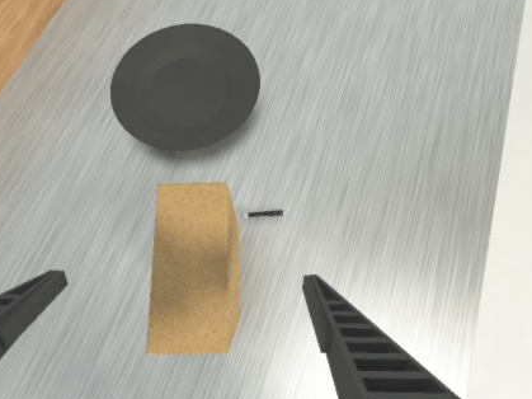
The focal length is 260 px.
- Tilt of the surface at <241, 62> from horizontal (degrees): 15
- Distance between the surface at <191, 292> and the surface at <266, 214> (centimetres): 12
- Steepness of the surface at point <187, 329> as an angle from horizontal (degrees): 0
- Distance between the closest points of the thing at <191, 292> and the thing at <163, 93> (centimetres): 7
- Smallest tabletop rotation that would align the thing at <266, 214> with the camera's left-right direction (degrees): 4
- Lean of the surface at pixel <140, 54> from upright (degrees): 75
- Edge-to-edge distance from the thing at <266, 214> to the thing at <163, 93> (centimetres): 7
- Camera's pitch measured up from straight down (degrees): 18
